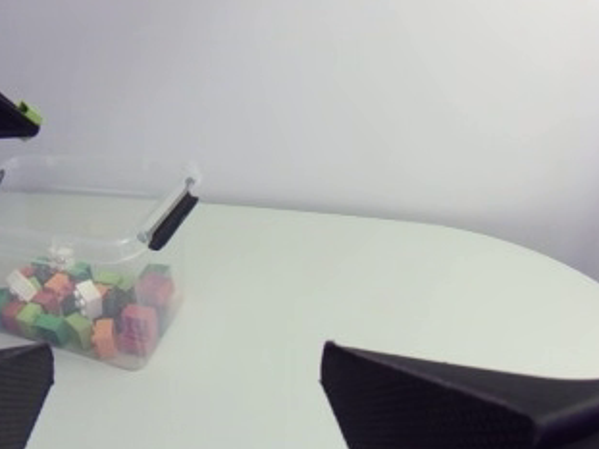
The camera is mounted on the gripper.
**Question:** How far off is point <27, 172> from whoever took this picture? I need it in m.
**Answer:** Depth: 0.503 metres.

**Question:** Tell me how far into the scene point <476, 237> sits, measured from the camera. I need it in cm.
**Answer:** Somewhere near 71.4 centimetres.

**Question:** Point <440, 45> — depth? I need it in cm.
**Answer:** 62.2 centimetres.

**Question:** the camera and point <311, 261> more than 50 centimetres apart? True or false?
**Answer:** True

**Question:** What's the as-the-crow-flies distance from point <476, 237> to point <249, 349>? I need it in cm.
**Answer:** Just about 45.1 centimetres.

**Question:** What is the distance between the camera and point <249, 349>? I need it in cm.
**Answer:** Roughly 47.0 centimetres from the viewpoint.

